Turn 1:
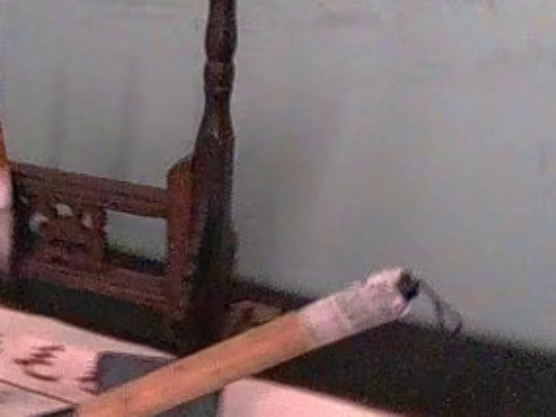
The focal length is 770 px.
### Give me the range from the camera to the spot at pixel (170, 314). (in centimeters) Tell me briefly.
Roughly 34.0cm from the viewpoint.

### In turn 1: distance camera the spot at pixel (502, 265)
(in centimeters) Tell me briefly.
I'd estimate 42.6cm.

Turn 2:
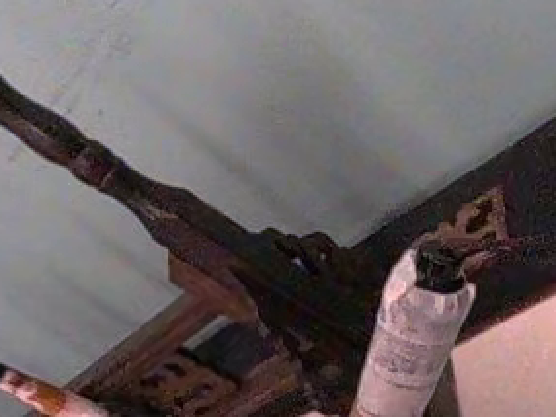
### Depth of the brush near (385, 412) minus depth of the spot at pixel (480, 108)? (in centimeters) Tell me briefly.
Estimated -19.9cm.

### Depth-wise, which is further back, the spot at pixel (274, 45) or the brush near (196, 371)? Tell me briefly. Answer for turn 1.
Looks like the spot at pixel (274, 45).

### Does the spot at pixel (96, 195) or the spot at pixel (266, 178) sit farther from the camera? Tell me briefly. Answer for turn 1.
The spot at pixel (266, 178) lies farther out.

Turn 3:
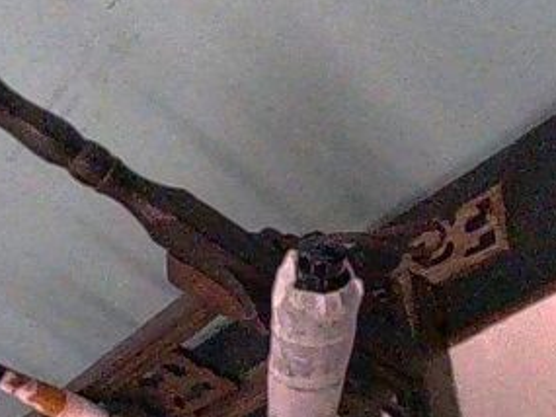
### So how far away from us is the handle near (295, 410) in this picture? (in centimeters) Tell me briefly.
Roughly 13.6cm from the viewpoint.

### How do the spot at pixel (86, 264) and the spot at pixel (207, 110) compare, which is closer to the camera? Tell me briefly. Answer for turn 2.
The spot at pixel (207, 110) is closest.

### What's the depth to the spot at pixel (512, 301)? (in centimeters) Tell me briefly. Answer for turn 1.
Roughly 43.3cm.

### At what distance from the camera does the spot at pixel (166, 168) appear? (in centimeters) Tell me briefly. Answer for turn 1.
I'd say 47.1cm.

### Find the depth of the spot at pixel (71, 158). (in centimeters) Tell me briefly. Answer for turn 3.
Estimated at 21.8cm.

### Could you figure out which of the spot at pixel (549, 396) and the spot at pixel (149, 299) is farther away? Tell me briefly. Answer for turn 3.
That's the spot at pixel (149, 299).

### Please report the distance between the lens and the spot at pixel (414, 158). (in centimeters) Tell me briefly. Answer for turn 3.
It's about 36.6cm away.

